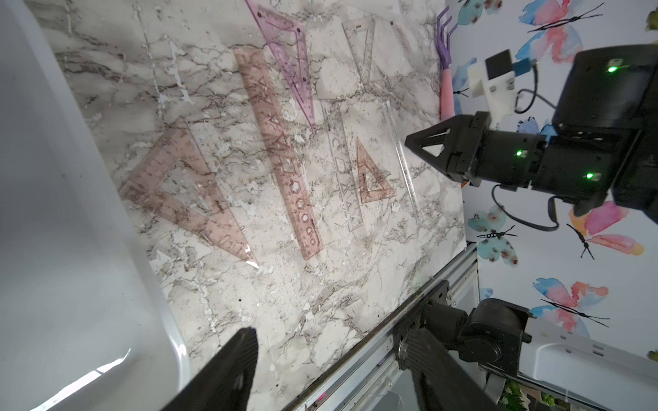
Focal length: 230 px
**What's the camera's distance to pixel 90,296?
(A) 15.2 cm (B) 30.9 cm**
A

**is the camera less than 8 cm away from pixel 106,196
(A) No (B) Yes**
A

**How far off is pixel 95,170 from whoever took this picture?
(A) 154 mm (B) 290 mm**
A

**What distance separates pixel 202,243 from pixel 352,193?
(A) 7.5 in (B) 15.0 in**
A

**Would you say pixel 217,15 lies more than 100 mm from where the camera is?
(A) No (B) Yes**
B

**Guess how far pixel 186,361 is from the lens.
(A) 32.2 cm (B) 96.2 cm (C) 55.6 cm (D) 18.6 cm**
D

